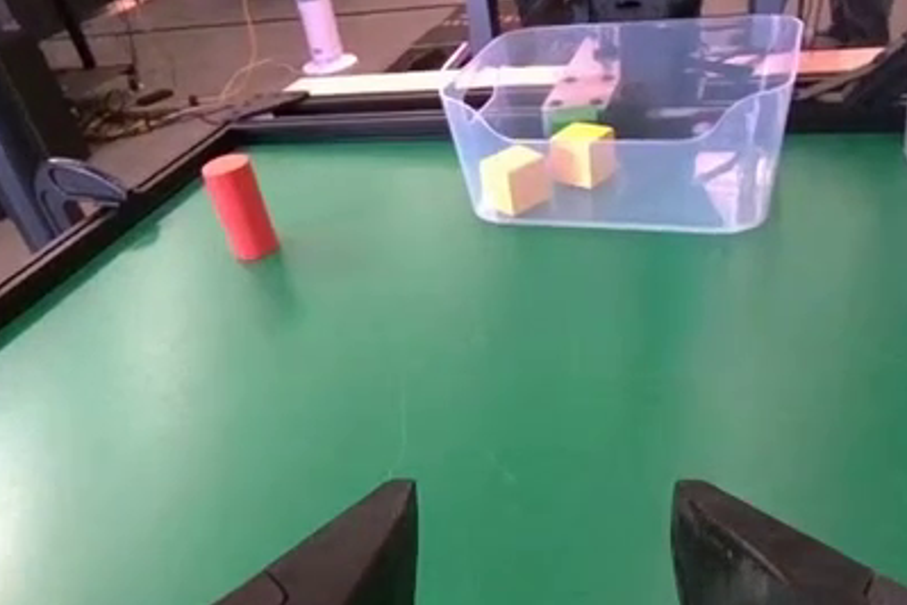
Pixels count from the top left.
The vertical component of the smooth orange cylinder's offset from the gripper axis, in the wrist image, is 2.4 centimeters up.
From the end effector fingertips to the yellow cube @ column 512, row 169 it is 35.3 centimeters.
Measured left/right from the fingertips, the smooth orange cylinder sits 16.5 centimeters to the left.
